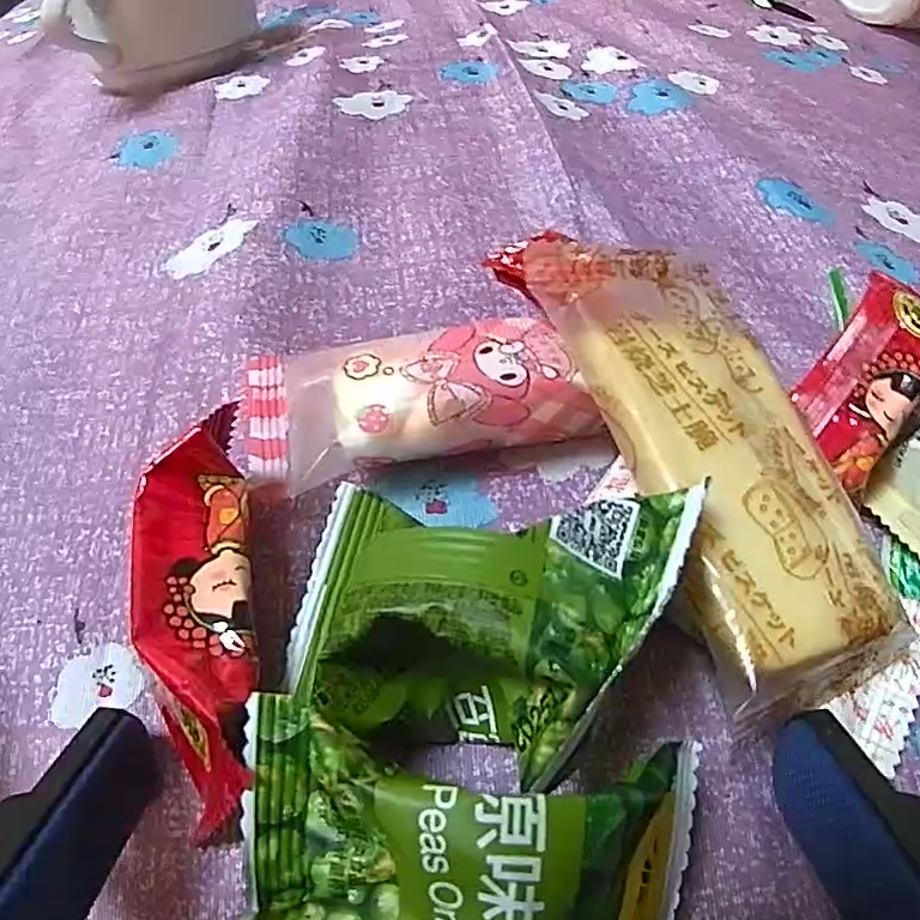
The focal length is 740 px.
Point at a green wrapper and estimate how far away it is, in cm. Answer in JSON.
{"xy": [425, 631], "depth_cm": 9.5}
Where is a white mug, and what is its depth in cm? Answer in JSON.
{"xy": [159, 10], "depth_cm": 22.7}
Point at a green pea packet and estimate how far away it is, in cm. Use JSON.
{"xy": [406, 901], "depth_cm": 7.6}
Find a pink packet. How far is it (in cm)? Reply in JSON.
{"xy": [466, 388], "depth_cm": 13.2}
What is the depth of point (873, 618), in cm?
10.5
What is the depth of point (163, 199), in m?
0.208
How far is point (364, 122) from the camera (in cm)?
22.8
